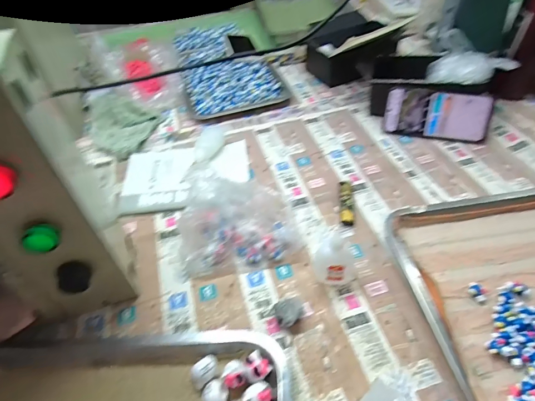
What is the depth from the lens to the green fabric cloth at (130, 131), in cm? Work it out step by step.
Edges: (89, 119), (162, 119)
Physical span across the line of sight ~ 13.9 cm
Span in the image = 162 - 89 = 73 px
Focal length ~ 340 px
Depth = focal length * physical span / span in the image = 340 * 13.9 / 73 = 64.7 cm
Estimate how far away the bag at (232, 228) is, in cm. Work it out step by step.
Edges: (177, 224), (296, 224)
Physical span across the line of sight ~ 15.0 cm
Span in the image = 296 - 177 = 119 px
Depth = focal length * physical span / span in the image = 340 * 15.0 / 119 = 42.9 cm
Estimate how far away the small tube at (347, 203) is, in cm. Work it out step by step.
Edges: (345, 180), (347, 226)
Physical span across the line of sight ~ 6.7 cm
Span in the image = sqrt((347 - 345)**2 + (226 - 180)**2) = 46 px
Depth = focal length * physical span / span in the image = 340 * 6.7 / 46 = 49.5 cm
